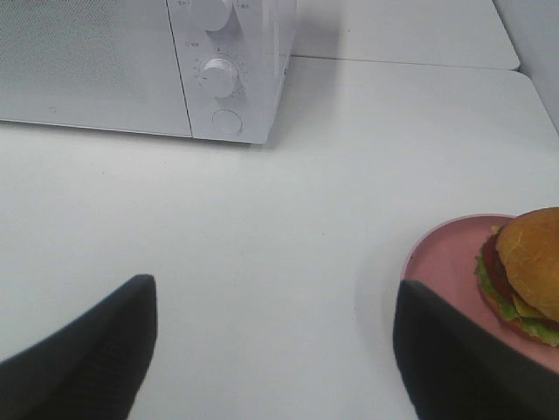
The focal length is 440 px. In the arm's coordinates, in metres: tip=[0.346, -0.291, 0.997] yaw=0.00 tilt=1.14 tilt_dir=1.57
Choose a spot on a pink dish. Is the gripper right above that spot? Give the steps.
Pink dish: at (441, 254)
Going straight down, the gripper lands: below the image
Offset right in the image: about 0.154 m
Offset up in the image: about 0.177 m
Image right, in the arm's axes = (cos(yaw), sin(yaw)) = (cos(0.00), sin(0.00)) = (1.000, 0.000)
Image up, in the arm's axes = (-sin(yaw), cos(yaw)) = (0.000, 1.000)
Move = offset right * image right + offset up * image up = 0.154 * (1.000, 0.000) + 0.177 * (0.000, 1.000) = (0.154, 0.177) m
New position = tip + move = (0.346, -0.291) + (0.154, 0.177) = (0.500, -0.114) m
Length of the move = sqrt(0.154^2 + 0.177^2) = 0.235 m
Lined up (within 0.02 m)? 0.235 >= 0.02, so no
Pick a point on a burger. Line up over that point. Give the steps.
Burger: at (530, 263)
Going straight down, the gripper lands: below the image
Offset right in the image: about 0.178 m
Offset up in the image: about 0.115 m
Image right, in the arm's axes = (cos(yaw), sin(yaw)) = (cos(0.00), sin(0.00)) = (1.000, 0.000)
Image up, in the arm's axes = (-sin(yaw), cos(yaw)) = (0.000, 1.000)
Move = offset right * image right + offset up * image up = 0.178 * (1.000, 0.000) + 0.115 * (0.000, 1.000) = (0.178, 0.115) m
New position = tip + move = (0.346, -0.291) + (0.178, 0.115) = (0.524, -0.176) m
Length of the move = sqrt(0.178^2 + 0.115^2) = 0.212 m
Lined up before moving (within 0.02 m)? 0.212 >= 0.02, so no
